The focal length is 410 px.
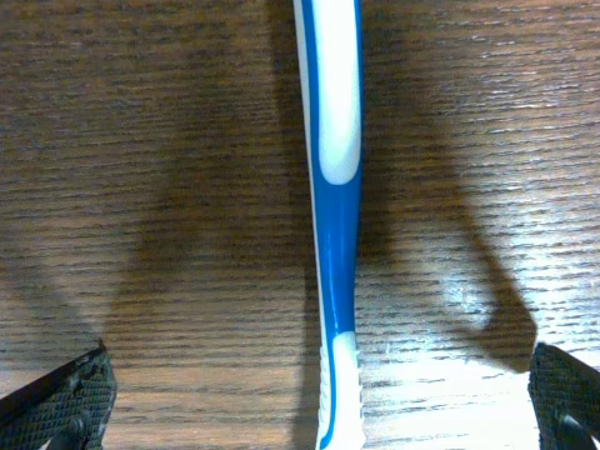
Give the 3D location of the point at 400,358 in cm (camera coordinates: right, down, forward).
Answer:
(2.4, 3.2, 9.8)

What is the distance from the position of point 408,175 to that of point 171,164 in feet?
0.15

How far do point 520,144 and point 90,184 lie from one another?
87 mm

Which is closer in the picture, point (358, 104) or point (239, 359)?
point (358, 104)

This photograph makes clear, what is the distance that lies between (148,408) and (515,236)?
3.82 inches

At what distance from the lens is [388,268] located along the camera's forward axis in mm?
89

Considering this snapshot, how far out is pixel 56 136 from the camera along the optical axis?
0.08 metres

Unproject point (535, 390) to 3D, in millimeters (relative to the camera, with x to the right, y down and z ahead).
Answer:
(54, 38, 91)

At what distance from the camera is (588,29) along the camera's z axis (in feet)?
0.24

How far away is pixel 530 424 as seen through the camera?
107mm

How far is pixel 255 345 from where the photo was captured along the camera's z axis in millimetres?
96

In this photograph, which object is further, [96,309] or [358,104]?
[96,309]

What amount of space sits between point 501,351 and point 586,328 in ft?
0.07

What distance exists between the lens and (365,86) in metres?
0.07

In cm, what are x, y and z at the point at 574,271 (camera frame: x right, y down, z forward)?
(6.2, 1.1, 9.0)

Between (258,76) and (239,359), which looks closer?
(258,76)

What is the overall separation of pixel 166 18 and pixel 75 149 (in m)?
0.03

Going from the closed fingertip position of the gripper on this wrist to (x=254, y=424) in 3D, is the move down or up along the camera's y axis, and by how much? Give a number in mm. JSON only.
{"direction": "down", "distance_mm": 17}

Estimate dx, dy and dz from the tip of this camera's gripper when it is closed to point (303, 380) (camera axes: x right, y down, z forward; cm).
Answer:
(-0.1, 0.4, 0.5)

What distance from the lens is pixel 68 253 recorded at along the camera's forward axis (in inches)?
3.43

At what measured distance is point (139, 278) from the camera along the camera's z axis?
89 mm

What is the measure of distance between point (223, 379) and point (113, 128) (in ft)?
0.21

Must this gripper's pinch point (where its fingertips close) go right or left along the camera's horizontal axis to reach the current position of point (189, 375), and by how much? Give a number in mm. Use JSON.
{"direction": "left", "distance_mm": 29}

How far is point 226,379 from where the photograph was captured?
10.0cm

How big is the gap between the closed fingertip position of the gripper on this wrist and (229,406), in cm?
2.4
